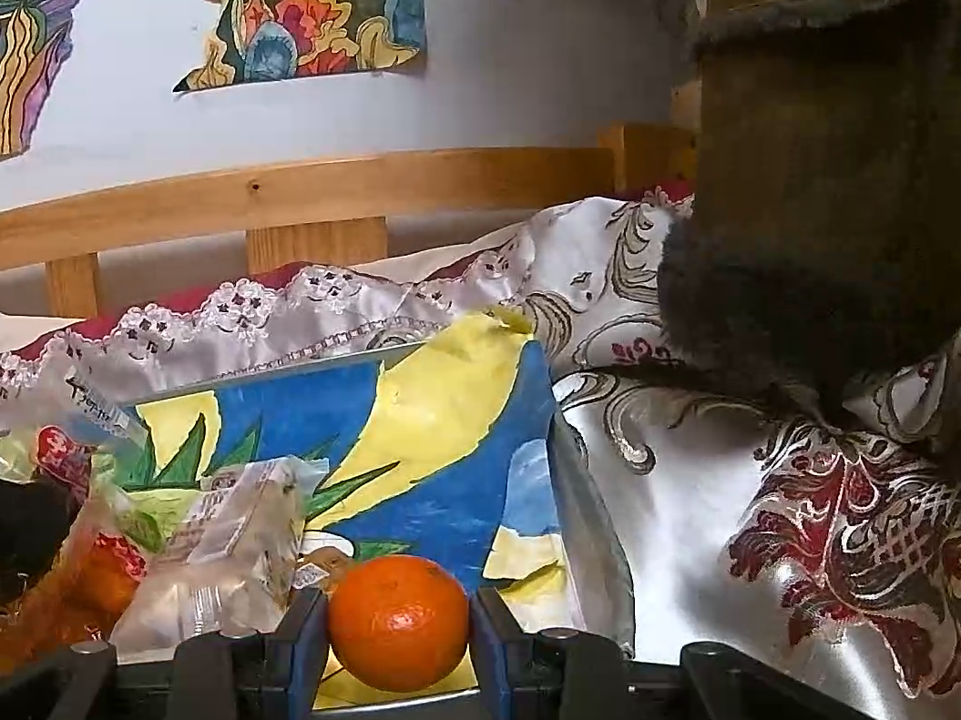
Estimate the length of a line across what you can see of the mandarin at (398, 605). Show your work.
Real span ≈ 2.9 cm
Opposite edges: (398, 554), (398, 694)
Apparent span = 694 − 554 = 140 px
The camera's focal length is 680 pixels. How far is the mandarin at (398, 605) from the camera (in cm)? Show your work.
Distance from the camera = focal length × real span ÷ apparent span = 680 × 2.9 ÷ 140 = 14.1 cm
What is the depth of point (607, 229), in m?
0.375
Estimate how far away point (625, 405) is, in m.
0.288
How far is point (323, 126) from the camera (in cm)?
57.3
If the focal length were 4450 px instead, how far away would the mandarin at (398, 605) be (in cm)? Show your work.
Distance from the camera = focal length × real span ÷ apparent span = 4450 × 2.9 ÷ 140 = 92.2 cm
